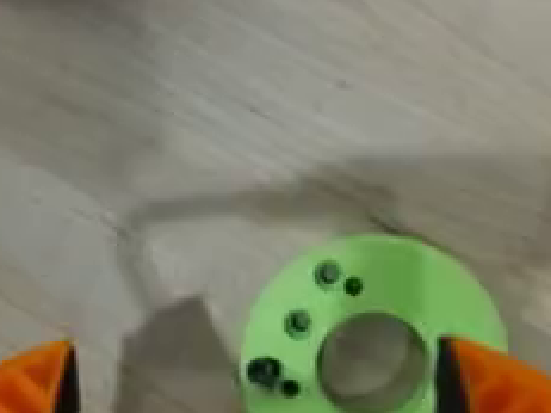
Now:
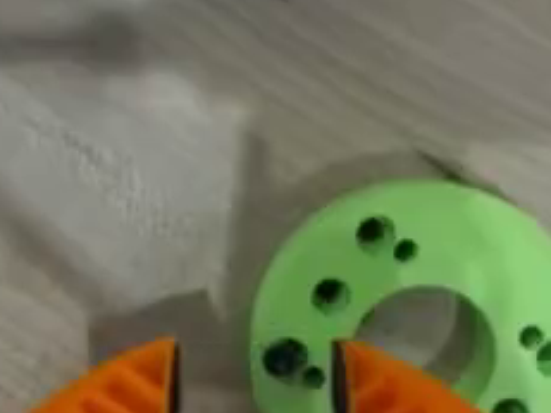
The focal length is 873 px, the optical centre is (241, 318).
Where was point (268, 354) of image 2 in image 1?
[250, 370]
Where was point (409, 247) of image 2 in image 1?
[356, 283]
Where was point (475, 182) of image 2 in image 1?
[408, 233]
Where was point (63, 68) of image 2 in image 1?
[99, 170]
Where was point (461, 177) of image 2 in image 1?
[396, 230]
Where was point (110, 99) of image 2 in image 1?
[133, 190]
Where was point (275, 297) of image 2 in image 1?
[257, 325]
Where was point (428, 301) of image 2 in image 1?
[378, 325]
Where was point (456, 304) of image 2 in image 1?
[403, 327]
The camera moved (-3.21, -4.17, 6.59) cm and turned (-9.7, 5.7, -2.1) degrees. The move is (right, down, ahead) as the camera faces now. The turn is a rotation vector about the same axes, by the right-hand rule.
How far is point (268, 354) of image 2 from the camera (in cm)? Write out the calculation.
Same point in image 1: (250, 370)
Lens distortion: small
Without the rotation = (250, 370) rotated by (9.7, -5.7, 2.1) degrees = (163, 220)
Parallax in y = 220 - 354 = -134 px
Pixels from centre = 220 - 318 = -98 px
Depth = (focal length * move down - pixels from centre * move ahead) / parallax = (873 * (-4.17) - (-98) * 6.59) / (-134) = (-3640.41 - (-645.82)) / (-134) = -2994.59 / (-134) = 22.3 cm
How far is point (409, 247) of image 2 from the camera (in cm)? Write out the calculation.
Same point in image 1: (356, 283)
Lens distortion: small
Without the rotation = (356, 283) rotated by (9.7, -5.7, 2.1) degrees = (274, 136)
Parallax in x = 274 - 409 = -135 px
Pixels from centre = 274 - 241 = 33 px
Depth = (focal length * move right - pixels from centre * move ahead) / parallax = (873 * (-3.21) - 33 * 6.59) / (-135) = (-2802.33 - 217.47) / (-135) = -3019.8 / (-135) = 22.4 cm
